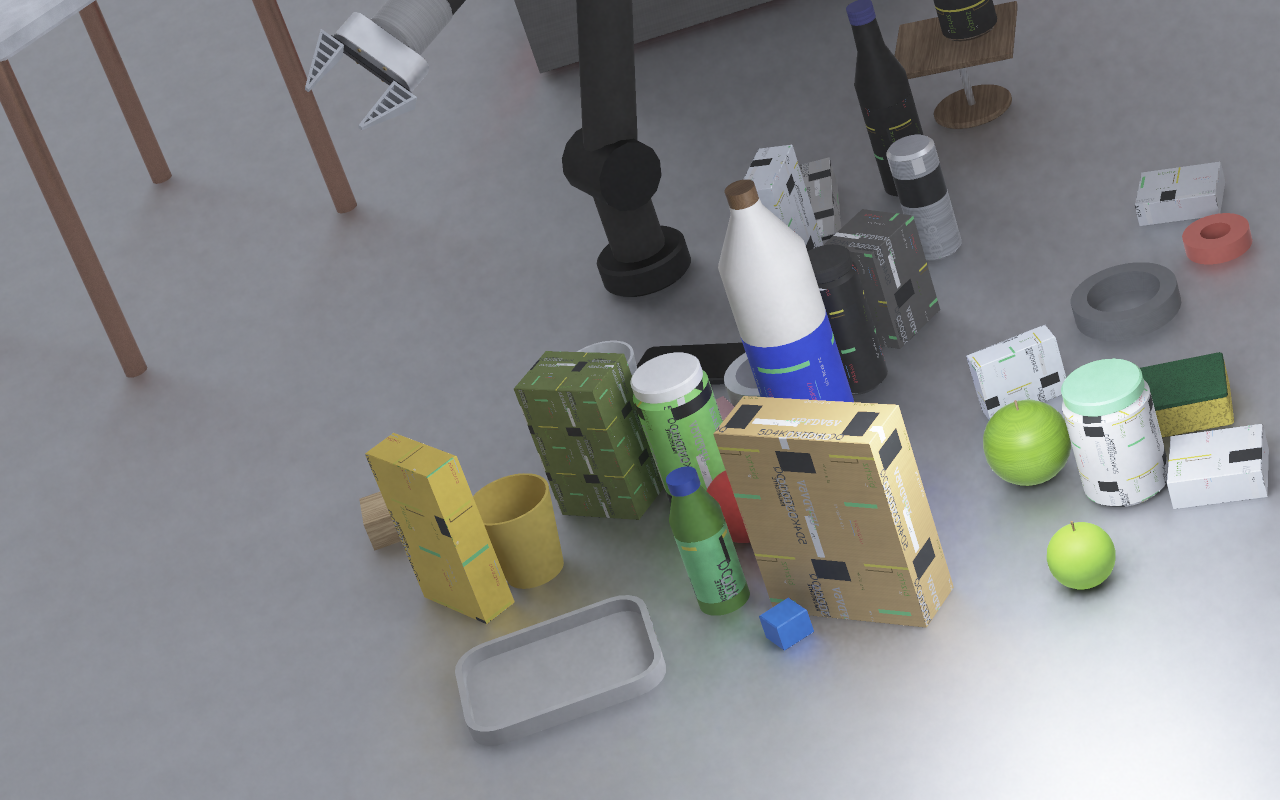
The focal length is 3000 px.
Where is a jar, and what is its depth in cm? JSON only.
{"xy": [849, 317], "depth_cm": 305.2}
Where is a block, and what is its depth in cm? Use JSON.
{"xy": [786, 624], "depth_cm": 276.0}
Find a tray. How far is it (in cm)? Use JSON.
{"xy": [559, 670], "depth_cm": 284.6}
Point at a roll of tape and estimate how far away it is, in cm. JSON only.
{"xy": [1131, 318], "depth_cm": 302.7}
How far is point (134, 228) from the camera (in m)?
3.993
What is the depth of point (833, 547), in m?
2.733
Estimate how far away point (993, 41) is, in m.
3.476
